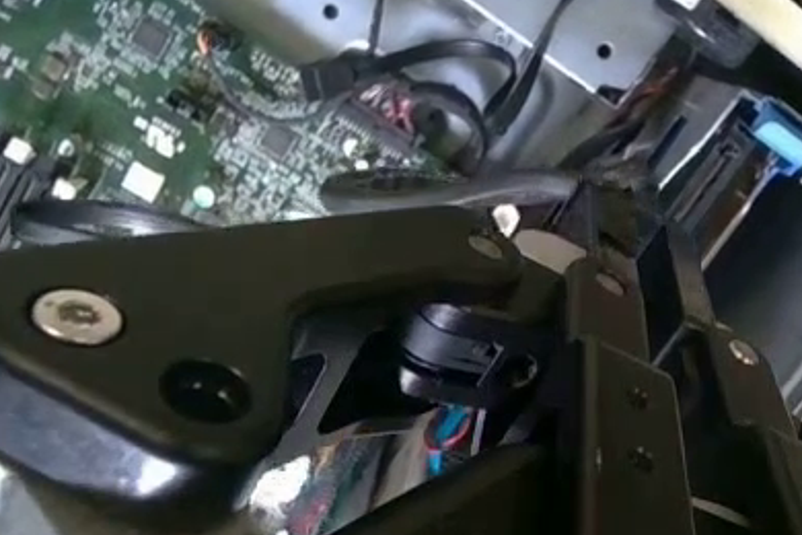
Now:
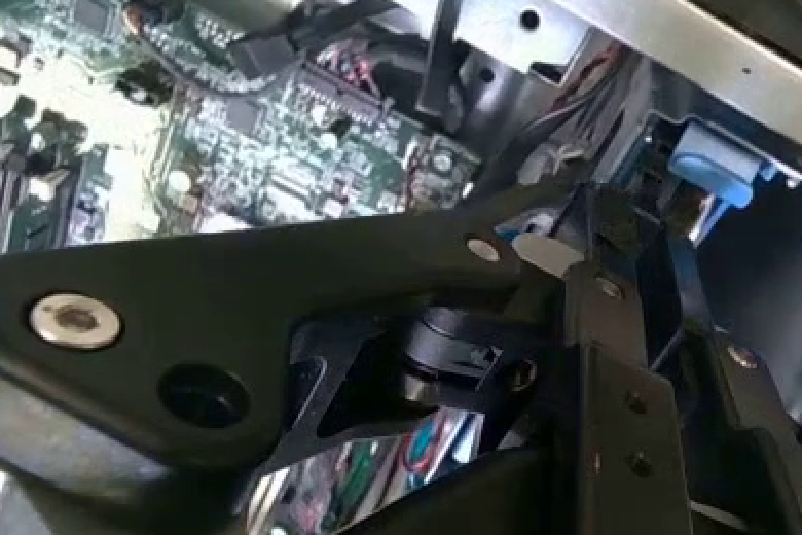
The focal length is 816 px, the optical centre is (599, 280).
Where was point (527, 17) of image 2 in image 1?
[602, 49]
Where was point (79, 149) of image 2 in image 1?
[101, 161]
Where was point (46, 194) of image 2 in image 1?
[68, 198]
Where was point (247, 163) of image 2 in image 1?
[270, 187]
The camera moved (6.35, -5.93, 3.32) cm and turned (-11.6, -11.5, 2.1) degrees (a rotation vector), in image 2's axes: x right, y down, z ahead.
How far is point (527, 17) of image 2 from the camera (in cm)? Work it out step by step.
In image 1: (602, 49)
Lens distortion: small
With the camera's turn undone = (602, 49) rotated by (11.6, 11.5, -2.1) degrees = (763, -154)
Shift in x = 763 - 527 = 236 px
Pixels from centre = 763 - 599 = 164 px
Depth = (focal length * move right - pixels from centre * move ahead) / shift = (816 * 6.35 - 164 * 3.32) / 236 = (5181.6 - 544.48) / 236 = 4637.12 / 236 = 19.6 cm
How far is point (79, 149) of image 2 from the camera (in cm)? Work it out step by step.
In image 1: (101, 161)
Lens distortion: small
With the camera's turn undone = (101, 161) rotated by (11.6, 11.5, -2.1) degrees = (280, 20)
Shift in x = 280 - 79 = 201 px
Pixels from centre = 280 - 599 = -319 px
Depth = (focal length * move right - pixels from centre * move ahead) / shift = (816 * 6.35 - (-319) * 3.32) / 201 = (5181.6 - (-1059.08)) / 201 = 6240.68 / 201 = 31.0 cm
